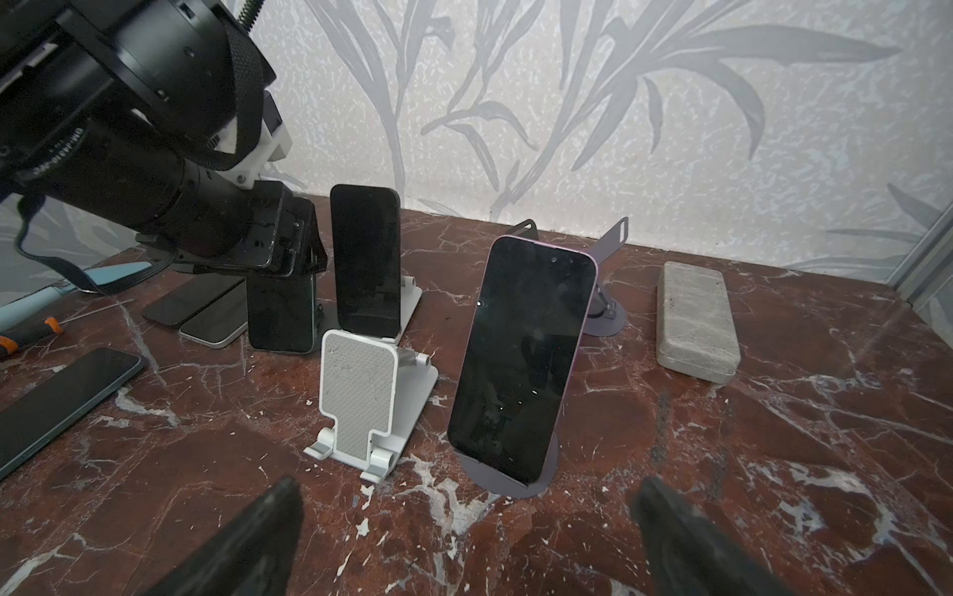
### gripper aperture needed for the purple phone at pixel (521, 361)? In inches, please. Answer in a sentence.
The true width of the purple phone at pixel (521, 361) is 3 in.

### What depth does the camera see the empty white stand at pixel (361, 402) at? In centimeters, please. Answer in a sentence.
The empty white stand at pixel (361, 402) is at a depth of 25 cm.

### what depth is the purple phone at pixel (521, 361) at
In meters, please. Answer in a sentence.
The purple phone at pixel (521, 361) is at a depth of 0.22 m.

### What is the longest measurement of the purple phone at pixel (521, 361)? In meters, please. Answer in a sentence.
Lengthwise, the purple phone at pixel (521, 361) comes in at around 0.14 m.

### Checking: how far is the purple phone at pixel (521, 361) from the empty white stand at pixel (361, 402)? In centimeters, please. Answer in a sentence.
In the real scene, the purple phone at pixel (521, 361) and the empty white stand at pixel (361, 402) are separated by 13 cm, point to point.

